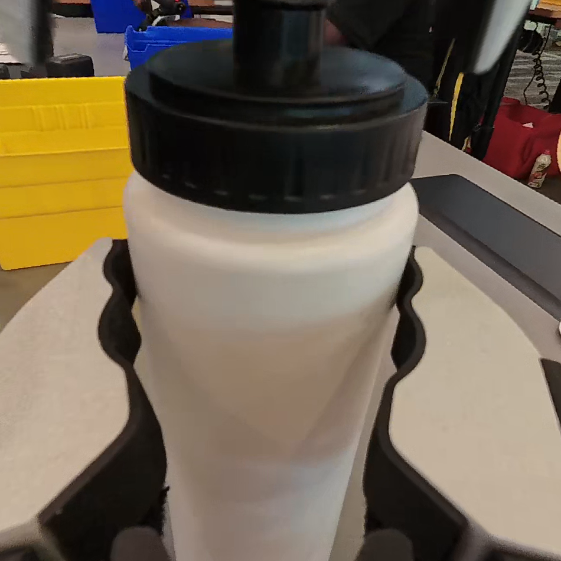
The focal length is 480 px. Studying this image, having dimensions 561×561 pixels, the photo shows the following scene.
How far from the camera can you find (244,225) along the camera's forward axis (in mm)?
90

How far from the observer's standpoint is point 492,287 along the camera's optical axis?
417 millimetres

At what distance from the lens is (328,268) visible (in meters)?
0.09

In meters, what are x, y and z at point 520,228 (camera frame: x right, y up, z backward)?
(0.255, 0.055, -0.512)

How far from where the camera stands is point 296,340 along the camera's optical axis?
0.10m

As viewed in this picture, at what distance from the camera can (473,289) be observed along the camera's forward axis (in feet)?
0.35

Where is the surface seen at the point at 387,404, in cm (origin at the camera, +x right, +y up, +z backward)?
(1.8, -2.0, -7.8)

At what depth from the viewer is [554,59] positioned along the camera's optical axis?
455.2 centimetres

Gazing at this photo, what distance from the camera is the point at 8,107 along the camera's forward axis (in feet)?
1.59

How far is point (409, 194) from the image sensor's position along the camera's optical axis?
0.11 meters

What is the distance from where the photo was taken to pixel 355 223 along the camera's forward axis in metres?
0.10

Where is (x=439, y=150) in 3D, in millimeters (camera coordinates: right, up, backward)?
(230, 187, -695)
